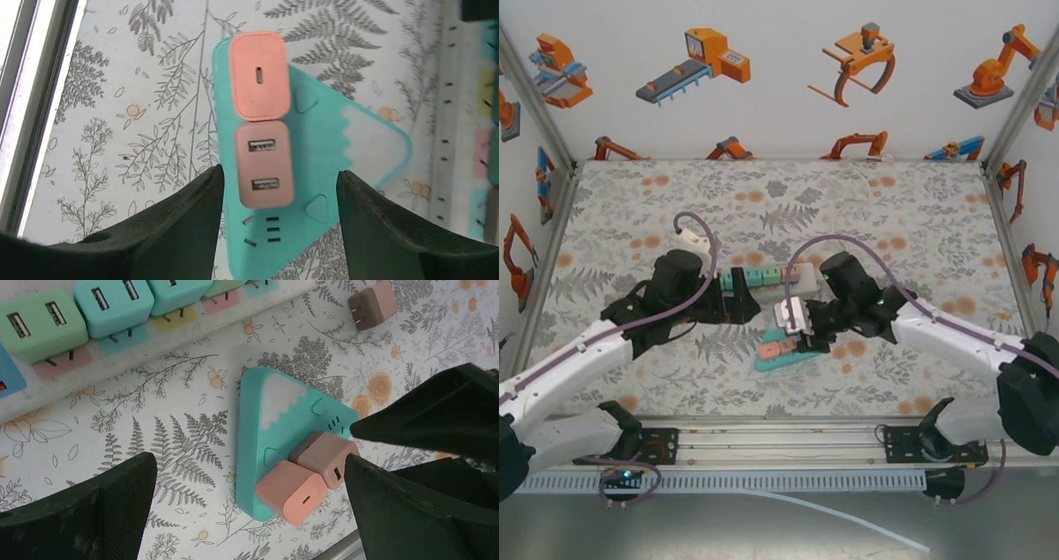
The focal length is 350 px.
Should the hand be moved left or right to match up with the metal rail at pixel (45, 55)?
a: left
b: right
a
Should the hand be moved left or right to match up with the teal triangular socket at pixel (361, 148)?
a: left
b: right
b
Should the hand be moved left or right to match up with the white power strip at pixel (462, 99)?
a: left
b: right
b
